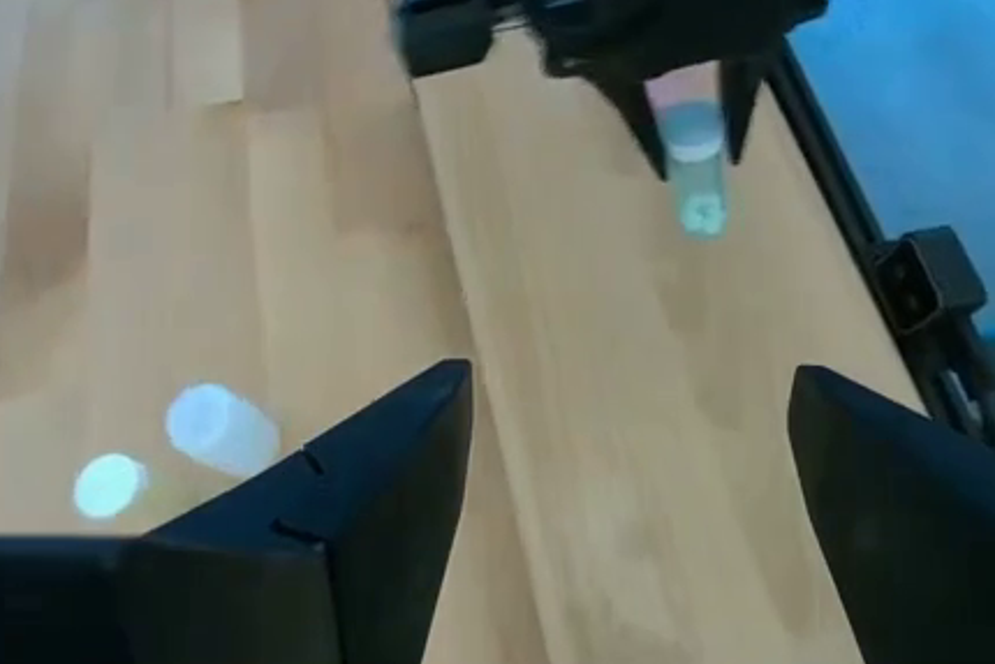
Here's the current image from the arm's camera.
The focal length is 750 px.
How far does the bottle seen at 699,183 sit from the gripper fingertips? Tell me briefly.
Approximately 210 millimetres.
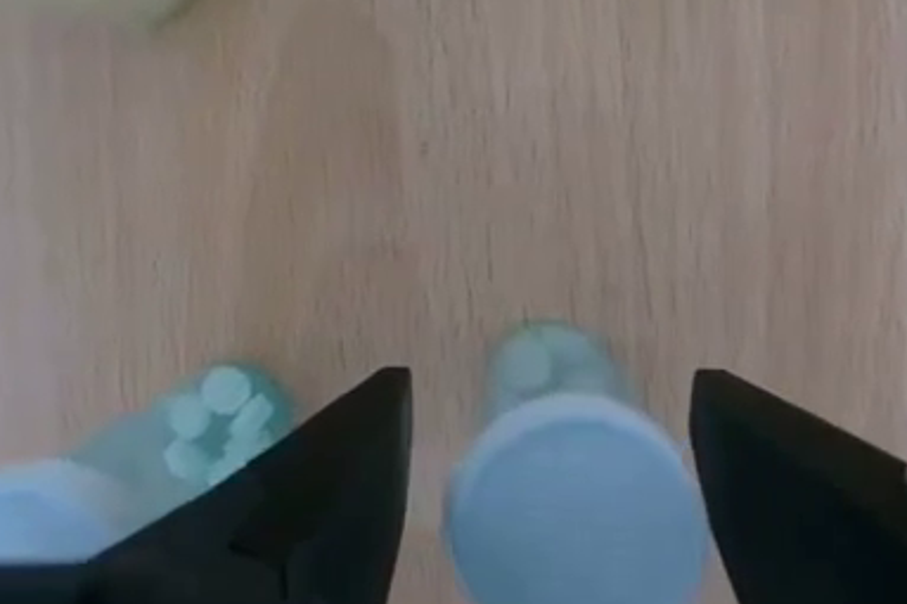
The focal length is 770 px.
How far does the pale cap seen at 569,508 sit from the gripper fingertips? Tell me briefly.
Approximately 34 millimetres.
